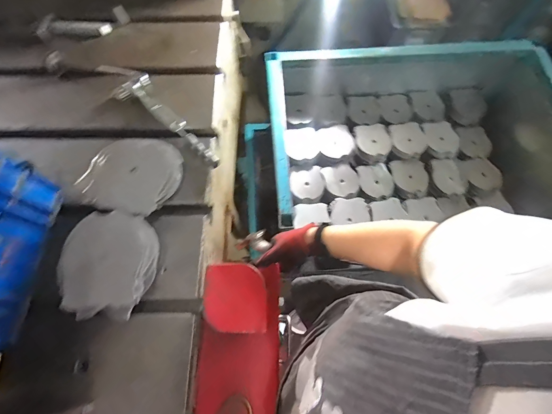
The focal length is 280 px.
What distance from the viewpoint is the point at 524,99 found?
105.7 centimetres

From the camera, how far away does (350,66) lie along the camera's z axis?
1121 millimetres

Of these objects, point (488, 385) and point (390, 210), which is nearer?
point (488, 385)

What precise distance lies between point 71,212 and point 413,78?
1.292 metres

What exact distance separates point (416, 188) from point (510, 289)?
1.009 m

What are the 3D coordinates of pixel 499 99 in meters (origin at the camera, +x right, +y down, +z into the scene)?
(0.927, -0.444, 1.128)

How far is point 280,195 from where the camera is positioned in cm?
82.4

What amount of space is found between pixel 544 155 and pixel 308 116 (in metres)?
1.033

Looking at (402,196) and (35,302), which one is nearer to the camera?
(35,302)

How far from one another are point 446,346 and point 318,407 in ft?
0.409

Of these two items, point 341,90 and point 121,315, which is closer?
point 121,315

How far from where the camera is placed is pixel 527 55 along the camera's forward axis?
3.131ft

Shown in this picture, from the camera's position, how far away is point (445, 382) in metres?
0.183

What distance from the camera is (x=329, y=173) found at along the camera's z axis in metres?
1.120

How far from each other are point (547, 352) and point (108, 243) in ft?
1.940

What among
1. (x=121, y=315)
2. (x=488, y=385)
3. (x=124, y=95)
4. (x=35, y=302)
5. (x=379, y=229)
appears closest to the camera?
(x=488, y=385)

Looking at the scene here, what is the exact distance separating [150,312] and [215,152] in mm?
388

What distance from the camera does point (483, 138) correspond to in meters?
1.181

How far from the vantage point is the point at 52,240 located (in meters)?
0.652

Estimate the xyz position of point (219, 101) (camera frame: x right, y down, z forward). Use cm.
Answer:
(-15.1, -28.6, 76.9)

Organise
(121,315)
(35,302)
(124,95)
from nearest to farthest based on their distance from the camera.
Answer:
(121,315)
(35,302)
(124,95)

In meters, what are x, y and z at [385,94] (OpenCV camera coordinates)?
(0.490, -0.500, 1.235)

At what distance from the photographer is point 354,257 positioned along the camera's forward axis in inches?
18.15
